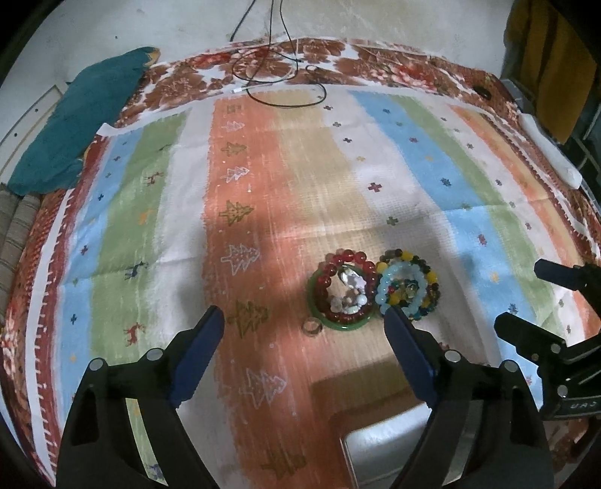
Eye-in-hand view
Straight-line distance, the spot at pixel (463, 221) to the spot at pixel (201, 168)? In inches, please. Answer: 15.9 inches.
What's the depth of the spot at pixel (397, 166) in this frame? In inches, please. Answer: 13.2 inches.
Depth reading at the spot at pixel (297, 84)? In inches, please. Answer: 18.8 inches.
Which sits further from the lens, the spot at pixel (192, 74) or the spot at pixel (395, 130)? Answer: The spot at pixel (192, 74).
How far is the spot at pixel (395, 130) away from the spot at pixel (397, 166)? In inches, please. Answer: 4.7 inches.
which is nearer, the spot at pixel (418, 261) or the spot at pixel (201, 168) Answer: The spot at pixel (418, 261).
Depth to the spot at pixel (463, 221), please. In inches, please. Answer: 11.2 inches.
